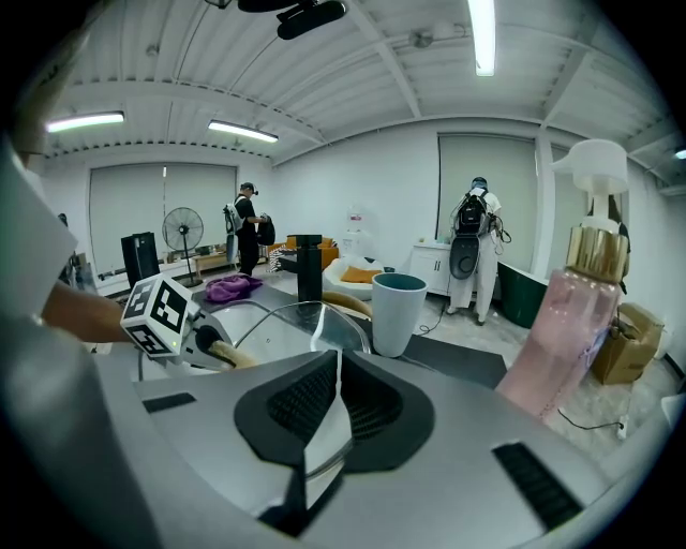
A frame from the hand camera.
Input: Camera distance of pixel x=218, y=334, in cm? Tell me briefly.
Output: The camera sees pixel x=218, y=334 at a depth of 23.5 centimeters.
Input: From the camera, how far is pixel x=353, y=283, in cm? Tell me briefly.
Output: Pixel x=353, y=283 appears at a camera distance of 222.0 centimeters.
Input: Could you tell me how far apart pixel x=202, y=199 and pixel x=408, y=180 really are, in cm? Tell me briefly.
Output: The distance separating pixel x=202, y=199 and pixel x=408, y=180 is roughly 446.1 centimeters.
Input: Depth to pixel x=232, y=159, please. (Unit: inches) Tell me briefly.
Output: Relative to the camera, pixel x=232, y=159 sits at a depth of 119.2 inches.
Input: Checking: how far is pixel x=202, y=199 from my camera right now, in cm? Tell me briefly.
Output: The distance from the camera to pixel x=202, y=199 is 292.8 centimeters.
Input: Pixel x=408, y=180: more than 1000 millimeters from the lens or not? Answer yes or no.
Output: Yes
